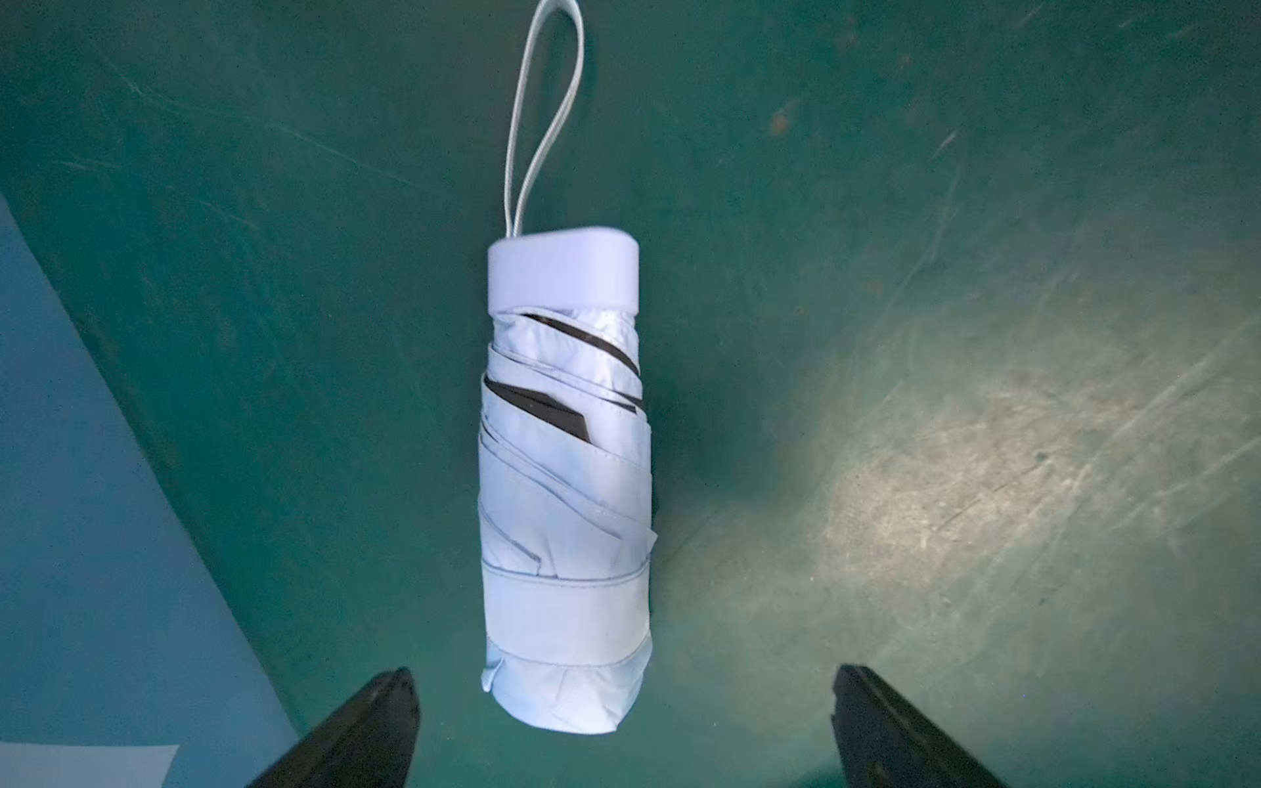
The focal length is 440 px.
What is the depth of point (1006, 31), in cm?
12.2
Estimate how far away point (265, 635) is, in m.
0.239
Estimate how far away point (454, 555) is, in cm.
19.9
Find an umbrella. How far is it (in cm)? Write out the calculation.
Location: (562, 438)
Edge pixels: (486, 368), (638, 365)
Span in the image = sqrt((638 - 486)^2 + (368 - 365)^2) = 152 px
Actual span ≈ 4.8 cm
Depth = focal length * actual span / span in the image = 440 * 4.8 / 152 = 13.9 cm
